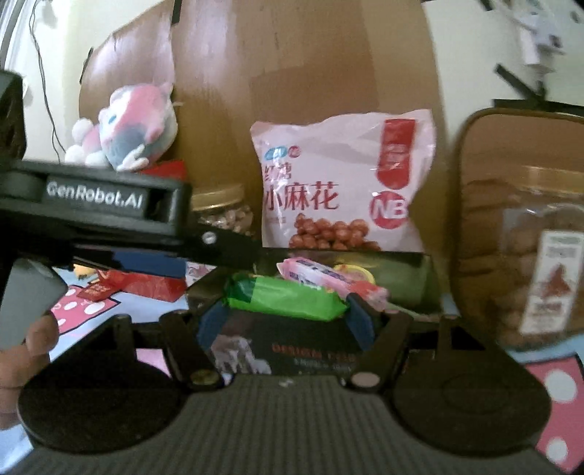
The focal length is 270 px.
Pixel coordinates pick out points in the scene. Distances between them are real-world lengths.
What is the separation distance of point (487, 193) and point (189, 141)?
446 mm

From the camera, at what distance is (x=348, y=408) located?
0.150ft

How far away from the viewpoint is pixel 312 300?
4.99 inches

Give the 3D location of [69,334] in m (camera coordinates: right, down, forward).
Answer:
(-0.305, 0.140, 0.273)

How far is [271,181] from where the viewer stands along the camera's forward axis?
32.4cm

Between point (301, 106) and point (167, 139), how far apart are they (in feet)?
0.69

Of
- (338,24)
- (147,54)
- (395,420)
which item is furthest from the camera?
(147,54)

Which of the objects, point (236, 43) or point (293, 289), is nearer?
point (293, 289)

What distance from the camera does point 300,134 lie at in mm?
314

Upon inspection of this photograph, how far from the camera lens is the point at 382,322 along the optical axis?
91 millimetres

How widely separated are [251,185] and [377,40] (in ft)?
0.89

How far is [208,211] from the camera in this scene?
307mm

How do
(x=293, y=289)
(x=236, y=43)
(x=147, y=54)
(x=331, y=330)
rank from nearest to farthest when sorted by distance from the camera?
(x=293, y=289) → (x=331, y=330) → (x=236, y=43) → (x=147, y=54)

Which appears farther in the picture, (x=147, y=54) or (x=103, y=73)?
(x=103, y=73)

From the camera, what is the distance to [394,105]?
29.2 centimetres

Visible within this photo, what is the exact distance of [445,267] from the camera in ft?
1.06

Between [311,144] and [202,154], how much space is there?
0.20m

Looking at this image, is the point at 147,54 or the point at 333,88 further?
the point at 147,54

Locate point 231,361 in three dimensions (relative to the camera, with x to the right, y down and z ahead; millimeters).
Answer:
(-47, 109, 213)

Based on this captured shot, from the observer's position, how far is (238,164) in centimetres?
39.3

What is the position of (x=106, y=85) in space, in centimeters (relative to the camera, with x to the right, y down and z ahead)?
(-39.3, -32.7, 43.1)

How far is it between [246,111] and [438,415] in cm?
39.6

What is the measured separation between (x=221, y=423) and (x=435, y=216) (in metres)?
0.34
